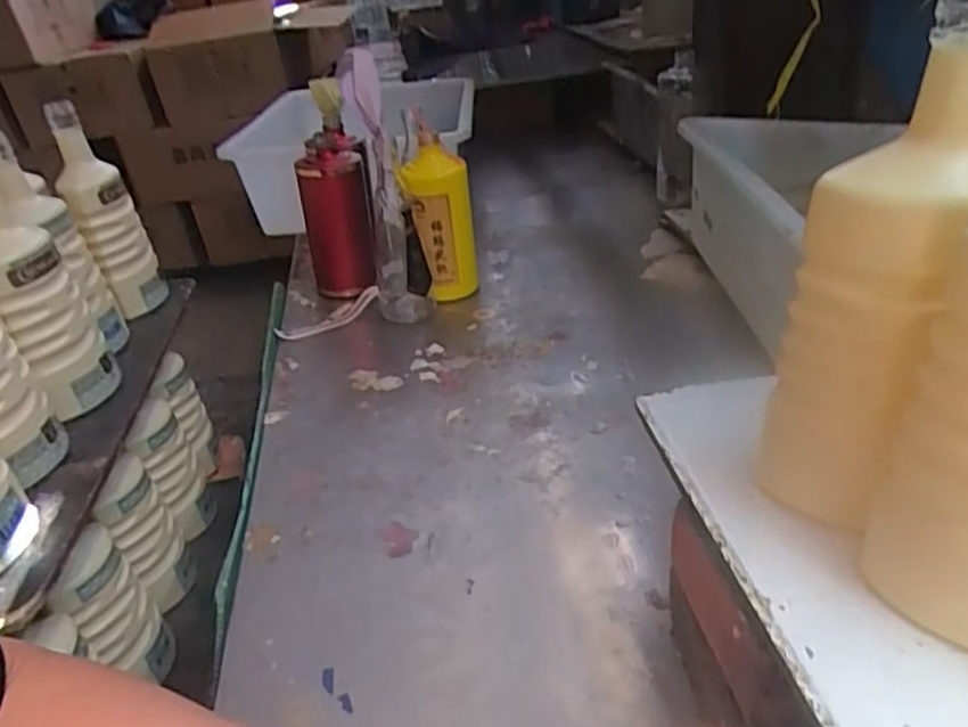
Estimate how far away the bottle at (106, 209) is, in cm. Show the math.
Edge pixels: (46, 103), (157, 309)
Physical size ~ 25.7 cm
Size in pixels = sqrt((157 - 46)**2 + (309 - 103)**2) = 234 px
Focal length ~ 750 px
Distance from the camera = focal length * physical size / size in pixels = 750 * 25.7 / 234 = 82.4 cm
